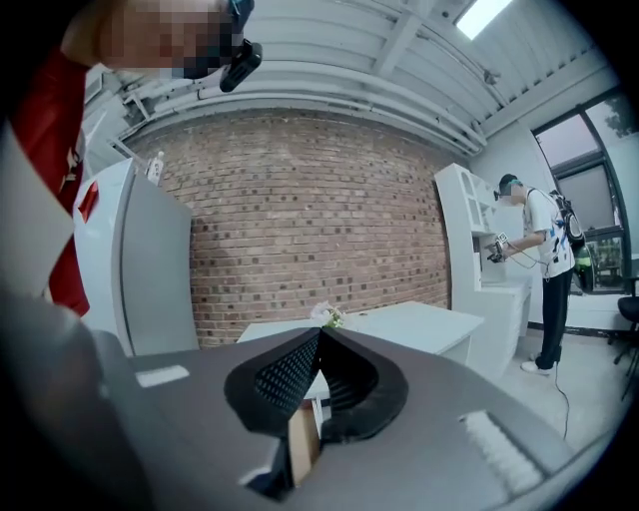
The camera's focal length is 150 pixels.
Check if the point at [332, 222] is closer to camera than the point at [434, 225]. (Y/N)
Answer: Y
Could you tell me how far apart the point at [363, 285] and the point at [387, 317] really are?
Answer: The estimated distance from the point at [387, 317] to the point at [363, 285] is 277 millimeters.
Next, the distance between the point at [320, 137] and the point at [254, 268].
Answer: distance from the point at [320, 137] to the point at [254, 268] is roughly 1164 millimeters
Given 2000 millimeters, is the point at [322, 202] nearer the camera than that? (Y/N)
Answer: Y
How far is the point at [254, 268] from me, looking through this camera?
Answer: The depth at the point at [254, 268] is 896 millimeters.
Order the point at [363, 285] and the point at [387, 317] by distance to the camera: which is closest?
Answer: When the point at [363, 285] and the point at [387, 317] are compared by distance to the camera, the closer is the point at [387, 317].
